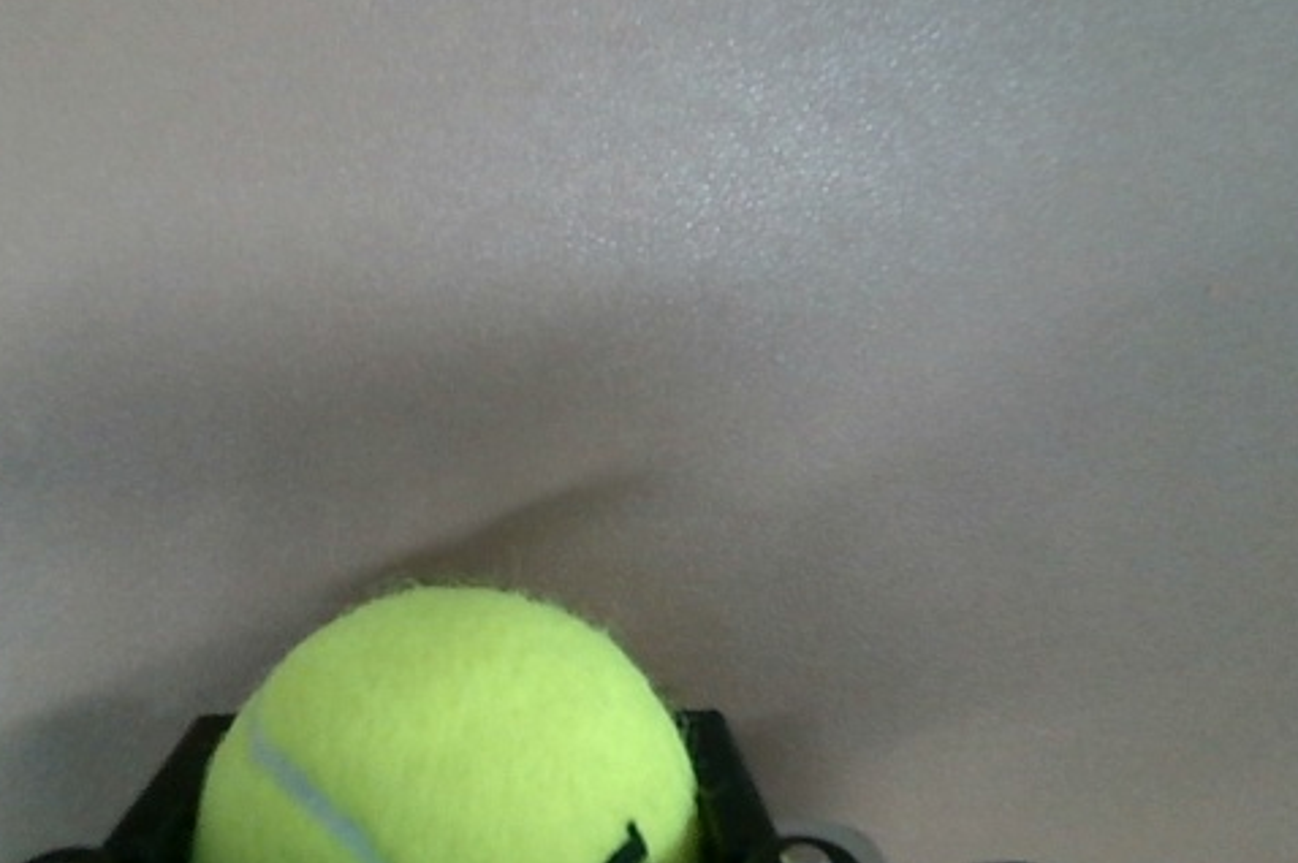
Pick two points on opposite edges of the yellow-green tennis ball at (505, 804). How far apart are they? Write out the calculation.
Real size: about 5.8 cm
Edges: (202, 804), (693, 804)
Size in the image = 693 - 202 = 491 px
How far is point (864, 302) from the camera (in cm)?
16.1
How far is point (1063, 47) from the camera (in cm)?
15.8
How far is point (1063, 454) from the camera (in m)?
0.162
